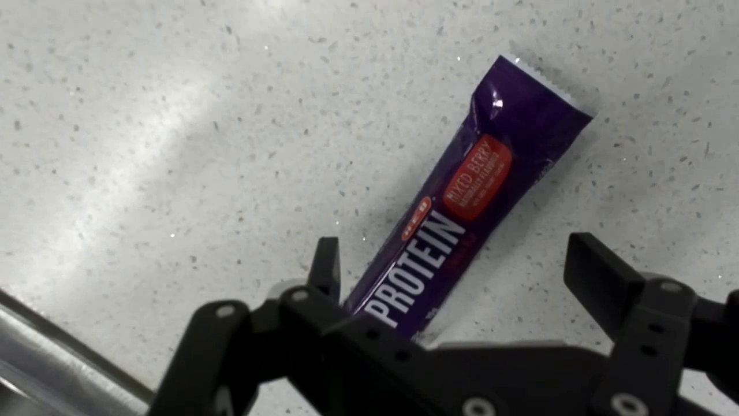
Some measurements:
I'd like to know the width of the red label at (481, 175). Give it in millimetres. 19
